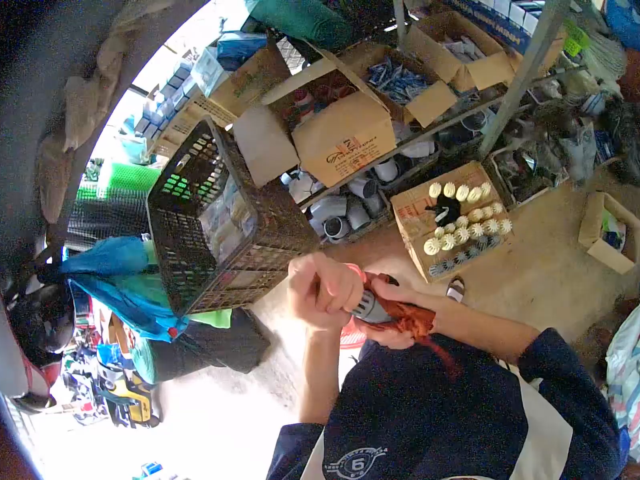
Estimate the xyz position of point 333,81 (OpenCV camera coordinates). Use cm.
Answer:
(2.5, -41.0, 53.9)

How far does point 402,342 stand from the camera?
11.17 inches

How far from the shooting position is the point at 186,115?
2.266ft

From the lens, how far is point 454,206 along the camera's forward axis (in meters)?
0.974

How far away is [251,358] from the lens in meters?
1.590

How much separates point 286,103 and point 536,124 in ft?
4.093

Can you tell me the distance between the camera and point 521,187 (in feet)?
3.085

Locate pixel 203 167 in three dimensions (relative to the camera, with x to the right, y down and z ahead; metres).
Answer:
(-0.391, -0.239, 0.730)

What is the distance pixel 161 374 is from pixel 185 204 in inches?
37.91

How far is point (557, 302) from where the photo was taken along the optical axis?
3.441 ft

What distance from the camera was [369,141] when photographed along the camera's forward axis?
532 mm

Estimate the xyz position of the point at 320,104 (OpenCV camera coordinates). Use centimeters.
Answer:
(-0.6, -34.1, 55.2)

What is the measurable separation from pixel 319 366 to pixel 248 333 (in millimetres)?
1340

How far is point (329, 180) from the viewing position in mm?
639

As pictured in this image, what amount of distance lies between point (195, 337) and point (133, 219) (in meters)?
0.762

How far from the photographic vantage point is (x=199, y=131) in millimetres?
595
